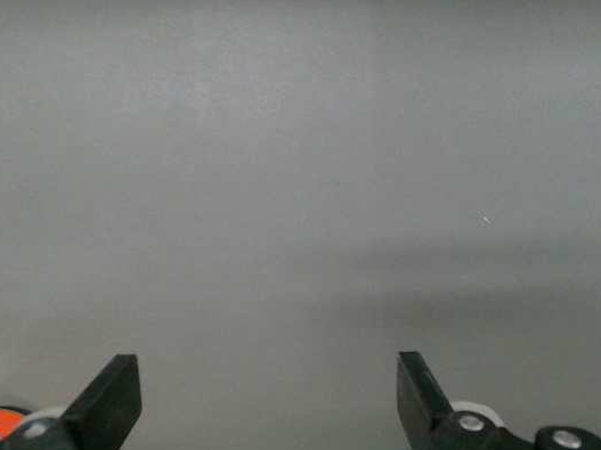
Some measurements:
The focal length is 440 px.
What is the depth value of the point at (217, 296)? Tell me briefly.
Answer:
Roughly 59.1 cm from the viewpoint.
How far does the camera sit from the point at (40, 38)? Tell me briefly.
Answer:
Approximately 54.1 cm.
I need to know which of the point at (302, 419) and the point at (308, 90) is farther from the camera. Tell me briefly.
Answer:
Probably the point at (302, 419).
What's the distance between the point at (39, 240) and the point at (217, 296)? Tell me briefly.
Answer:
About 25.2 cm.
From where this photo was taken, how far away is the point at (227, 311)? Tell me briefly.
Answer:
59.4 cm.
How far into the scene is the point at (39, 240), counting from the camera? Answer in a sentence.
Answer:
The point at (39, 240) sits about 59.0 cm away.
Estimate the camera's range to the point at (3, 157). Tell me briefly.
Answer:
Maybe 57.1 cm.
